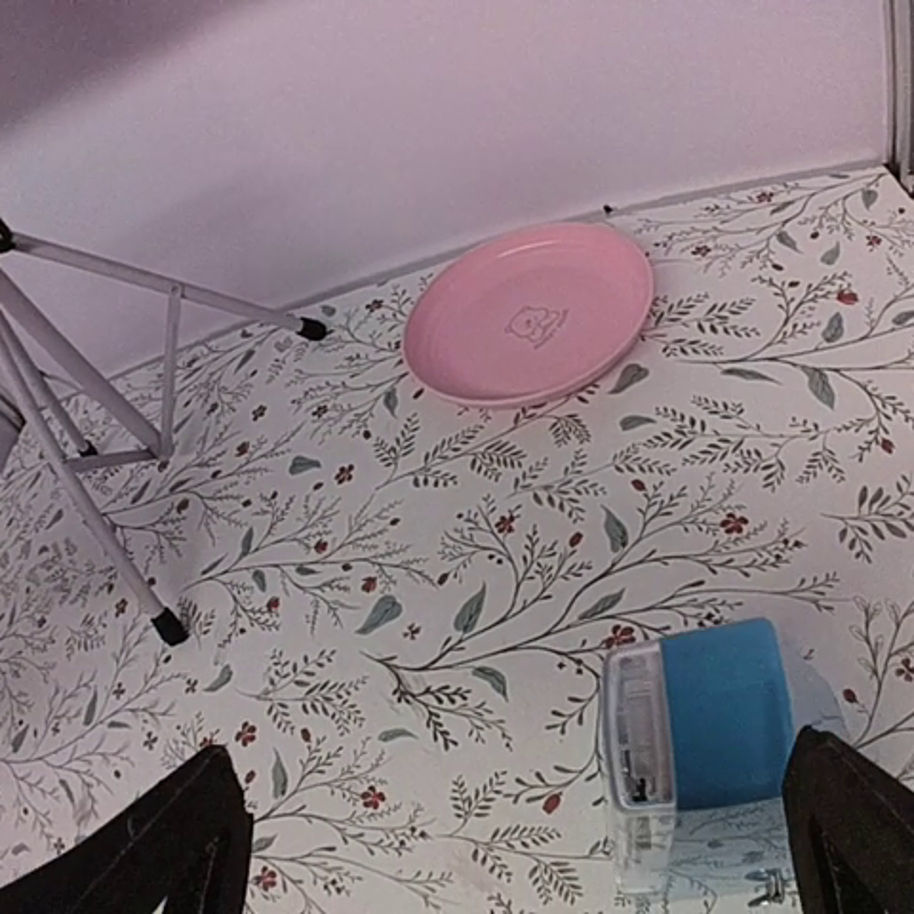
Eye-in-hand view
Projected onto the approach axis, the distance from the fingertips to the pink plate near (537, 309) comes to 43.9 centimetres.
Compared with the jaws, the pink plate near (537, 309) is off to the right.
